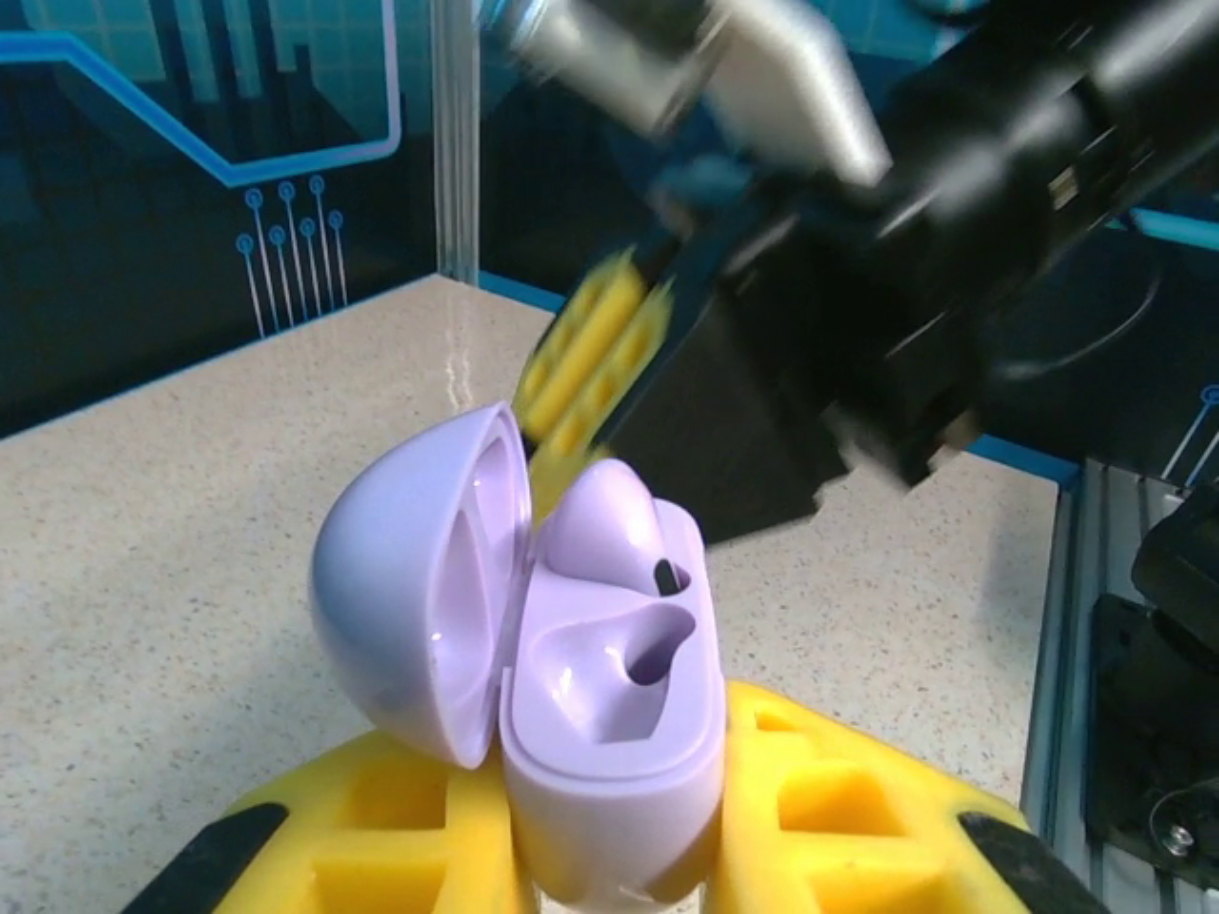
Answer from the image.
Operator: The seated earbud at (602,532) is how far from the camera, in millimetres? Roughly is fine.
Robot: 78 millimeters.
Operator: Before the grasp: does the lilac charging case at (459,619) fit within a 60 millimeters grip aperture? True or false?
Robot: True.
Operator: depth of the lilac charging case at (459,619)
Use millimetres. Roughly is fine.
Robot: 67 millimeters.
